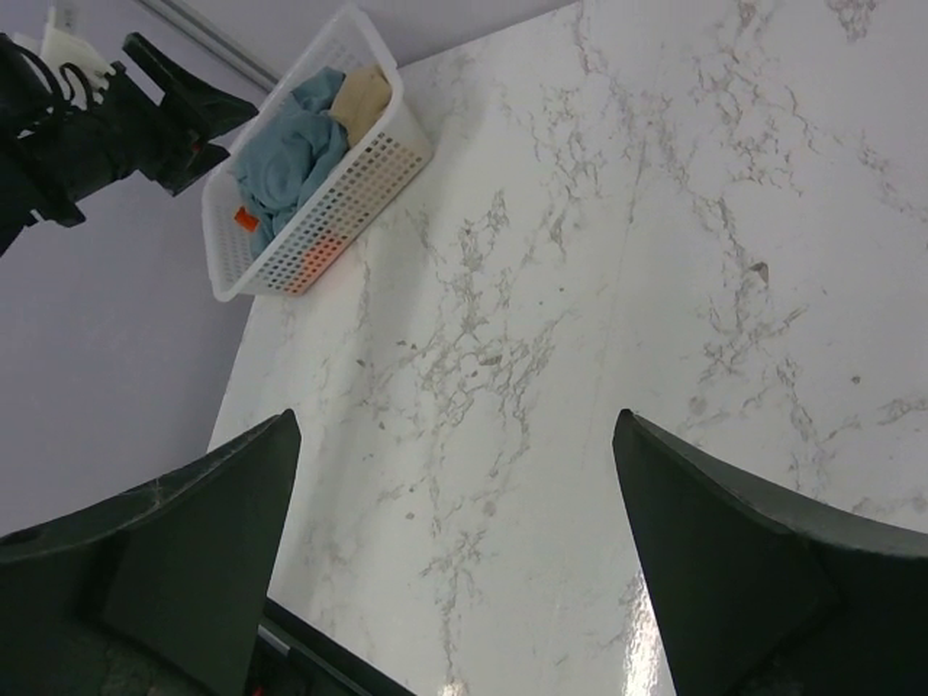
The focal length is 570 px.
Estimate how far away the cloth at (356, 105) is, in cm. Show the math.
Real size: about 7.4 cm
Edges: (343, 125), (380, 70)
Size in the image = sqrt((380 - 343)^2 + (125 - 70)^2) = 66 px
Depth = focal length * real size / size in the image = 570 * 7.4 / 66 = 63.9 cm
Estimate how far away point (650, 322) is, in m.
0.447
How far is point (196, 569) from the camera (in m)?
0.094
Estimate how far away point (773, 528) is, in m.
0.076
